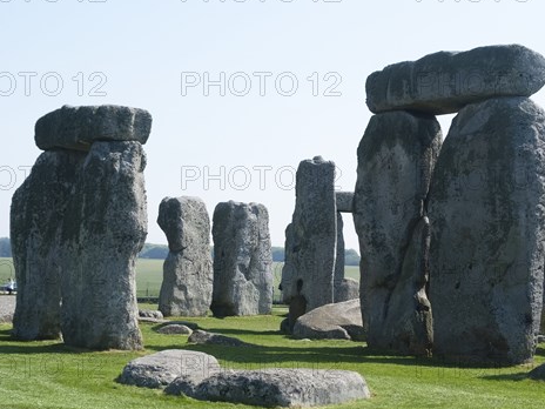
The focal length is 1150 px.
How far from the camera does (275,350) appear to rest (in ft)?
61.8

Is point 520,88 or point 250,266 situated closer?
point 520,88

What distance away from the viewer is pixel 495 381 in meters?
15.2

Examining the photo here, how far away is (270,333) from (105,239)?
814cm

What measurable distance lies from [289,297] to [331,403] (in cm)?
1631

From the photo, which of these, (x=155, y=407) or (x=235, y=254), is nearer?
(x=155, y=407)

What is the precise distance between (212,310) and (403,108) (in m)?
14.3

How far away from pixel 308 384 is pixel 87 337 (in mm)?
6390

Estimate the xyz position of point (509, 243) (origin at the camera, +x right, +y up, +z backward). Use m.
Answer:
(3.59, -0.60, -17.36)

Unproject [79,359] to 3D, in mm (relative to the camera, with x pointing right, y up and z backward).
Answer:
(-2717, -2172, -16203)

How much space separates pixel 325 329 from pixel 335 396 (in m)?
10.4

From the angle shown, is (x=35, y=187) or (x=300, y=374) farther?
(x=35, y=187)

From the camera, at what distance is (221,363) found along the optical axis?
52.1 ft

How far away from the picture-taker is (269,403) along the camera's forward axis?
11.8m

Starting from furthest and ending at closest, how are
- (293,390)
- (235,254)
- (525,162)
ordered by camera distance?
(235,254) → (525,162) → (293,390)

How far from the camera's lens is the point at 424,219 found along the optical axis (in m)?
20.4

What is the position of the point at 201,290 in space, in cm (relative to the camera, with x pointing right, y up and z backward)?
(-194, -236, -3142)

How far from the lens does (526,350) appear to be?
17.2 meters

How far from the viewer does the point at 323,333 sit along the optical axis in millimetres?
22424

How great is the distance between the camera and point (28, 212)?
20.2 meters

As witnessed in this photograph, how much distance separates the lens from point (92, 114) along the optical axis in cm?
1807

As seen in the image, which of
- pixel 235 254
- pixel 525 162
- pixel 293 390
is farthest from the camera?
pixel 235 254

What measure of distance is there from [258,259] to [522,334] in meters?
17.5
